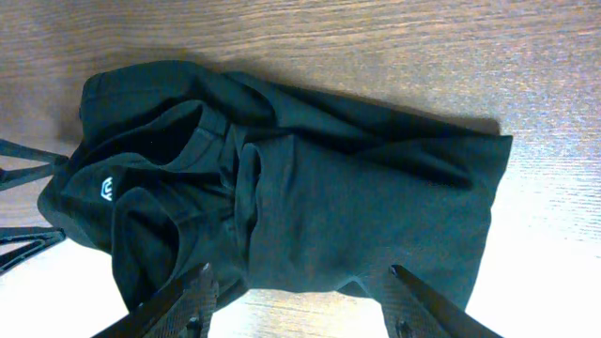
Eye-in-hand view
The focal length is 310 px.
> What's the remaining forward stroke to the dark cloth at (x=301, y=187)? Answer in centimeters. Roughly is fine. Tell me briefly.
Still 13 cm.
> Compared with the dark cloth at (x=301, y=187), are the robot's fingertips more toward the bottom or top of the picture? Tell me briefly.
The robot's fingertips are closer to the bottom edge than the dark cloth at (x=301, y=187).
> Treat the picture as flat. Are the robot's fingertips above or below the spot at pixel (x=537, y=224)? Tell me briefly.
In the picture, the robot's fingertips are below the spot at pixel (x=537, y=224).
